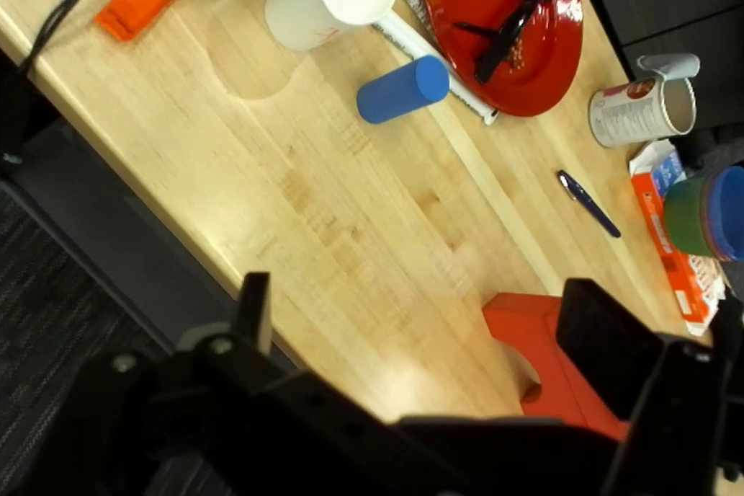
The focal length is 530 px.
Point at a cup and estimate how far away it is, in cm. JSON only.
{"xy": [317, 6], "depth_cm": 37.6}
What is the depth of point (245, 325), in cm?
12.5
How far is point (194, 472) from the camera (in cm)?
146.4
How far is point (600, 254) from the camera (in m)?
0.67
